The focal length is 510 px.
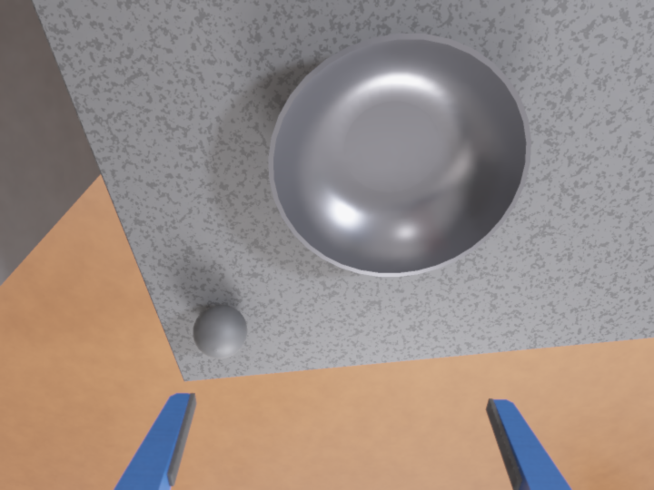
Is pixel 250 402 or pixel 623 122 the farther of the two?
pixel 250 402

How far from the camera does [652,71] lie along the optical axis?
31.9cm

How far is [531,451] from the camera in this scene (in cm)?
12.7

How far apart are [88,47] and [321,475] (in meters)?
1.857

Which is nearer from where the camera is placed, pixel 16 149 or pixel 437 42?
pixel 437 42

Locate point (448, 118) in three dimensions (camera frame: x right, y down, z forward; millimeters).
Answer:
(79, -82, 331)

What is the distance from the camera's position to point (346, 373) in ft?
5.241

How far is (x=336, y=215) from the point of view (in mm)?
357

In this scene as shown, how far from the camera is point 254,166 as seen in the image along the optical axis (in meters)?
0.354

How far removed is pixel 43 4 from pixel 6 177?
503 mm

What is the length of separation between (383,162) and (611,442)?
1.880m

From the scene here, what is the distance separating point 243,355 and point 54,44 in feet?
0.910

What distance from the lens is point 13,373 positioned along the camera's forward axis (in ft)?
5.237

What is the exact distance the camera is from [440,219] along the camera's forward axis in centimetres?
35.8

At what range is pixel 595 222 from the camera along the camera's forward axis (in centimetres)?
37.8

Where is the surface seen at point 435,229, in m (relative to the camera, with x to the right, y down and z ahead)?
(0.077, -0.011, 0.359)

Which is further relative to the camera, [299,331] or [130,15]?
[299,331]
